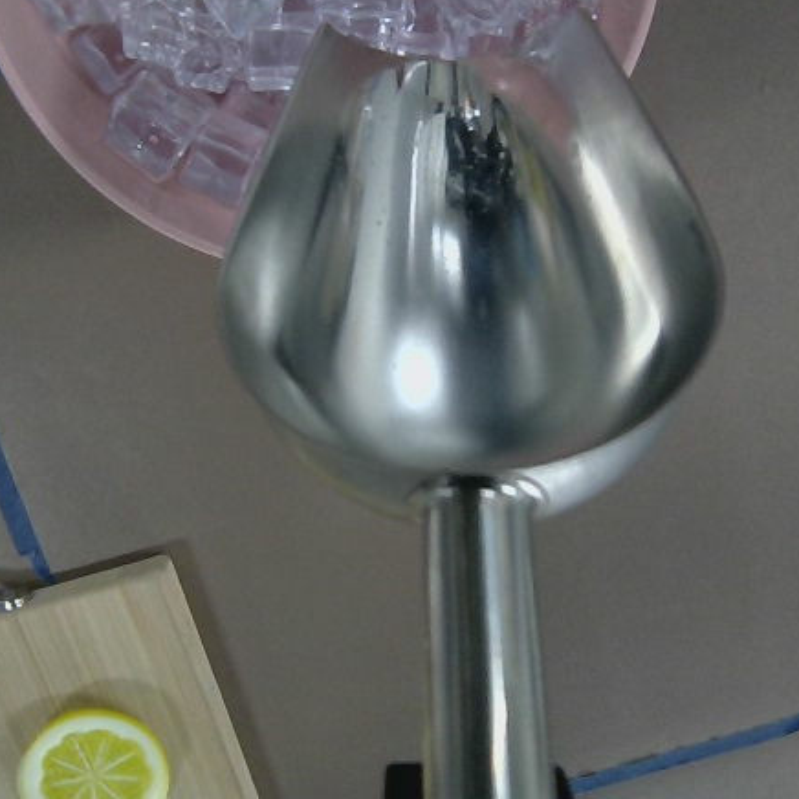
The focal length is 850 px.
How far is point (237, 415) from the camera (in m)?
0.37
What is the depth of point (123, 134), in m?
0.27
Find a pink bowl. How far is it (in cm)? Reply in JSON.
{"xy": [65, 107], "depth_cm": 25.7}
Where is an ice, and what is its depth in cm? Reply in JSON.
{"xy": [154, 120], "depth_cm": 27.8}
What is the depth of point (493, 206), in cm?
12.3
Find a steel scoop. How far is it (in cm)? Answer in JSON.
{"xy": [468, 290], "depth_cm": 11.9}
